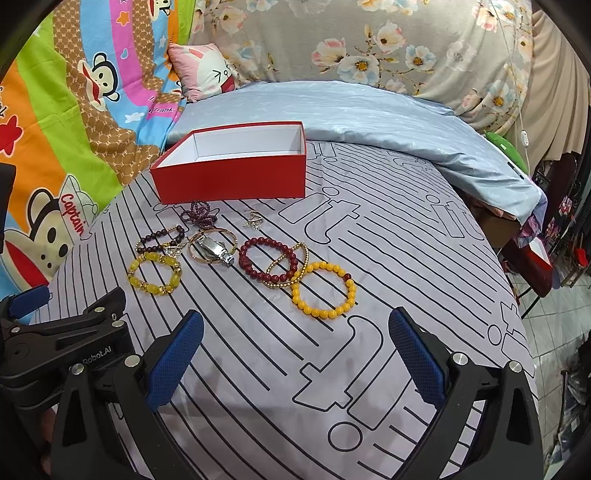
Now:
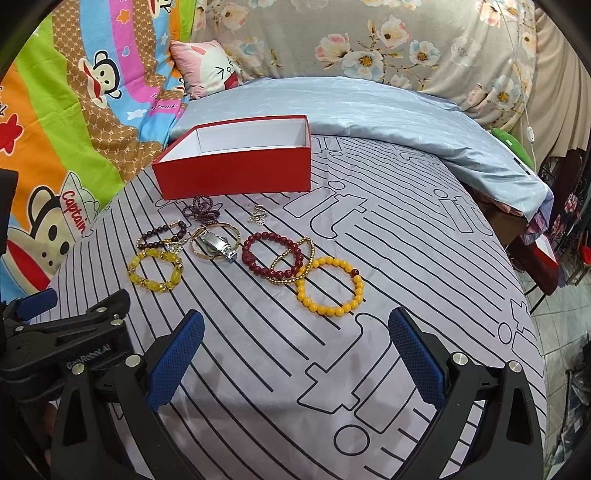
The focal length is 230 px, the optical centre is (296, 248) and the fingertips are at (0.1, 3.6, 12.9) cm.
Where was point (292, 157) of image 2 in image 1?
[288, 163]
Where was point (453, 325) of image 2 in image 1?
[443, 327]
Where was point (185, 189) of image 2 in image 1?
[183, 194]
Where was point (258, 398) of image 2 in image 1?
[255, 397]
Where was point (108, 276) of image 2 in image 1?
[107, 279]
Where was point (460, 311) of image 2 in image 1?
[450, 314]
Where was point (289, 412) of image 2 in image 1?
[285, 409]
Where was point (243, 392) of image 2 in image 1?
[242, 391]
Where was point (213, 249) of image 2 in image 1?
[210, 254]
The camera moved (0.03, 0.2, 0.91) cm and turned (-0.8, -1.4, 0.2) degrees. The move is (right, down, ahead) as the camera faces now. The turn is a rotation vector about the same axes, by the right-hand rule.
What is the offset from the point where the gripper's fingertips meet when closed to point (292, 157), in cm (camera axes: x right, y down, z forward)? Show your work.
Match in image 1: (288, 163)
Lens distortion: small
Corrected for the turn = (288, 163) rotated by (0.8, 1.4, -0.2) degrees = (293, 159)
Disparity in y = 159 - 157 = 2 px, too small to triangulate
Depth by eye ≈ 26.8 cm
Right of the camera ≈ -0.5 cm
Down from the camera ≈ -11.3 cm
From the fingertips = (right, down, depth) - fingertips = (-0.5, -11.3, 26.8) - (0.1, 3.6, 12.9) = (-0.6, -14.9, 13.9) cm
Is that point where the fingertips would close? no
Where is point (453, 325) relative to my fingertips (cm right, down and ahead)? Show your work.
Match in image 1: (443, 327)
Lens distortion: too large to triangulate
Depth by eye ≈ 16.9 cm
Right of the camera ≈ 14.7 cm
Down from the camera ≈ 7.1 cm
From the fingertips = (right, down, depth) - fingertips = (14.7, 7.1, 16.9) - (0.1, 3.6, 12.9) = (14.6, 3.5, 4.0) cm
Is that point where the fingertips would close? no
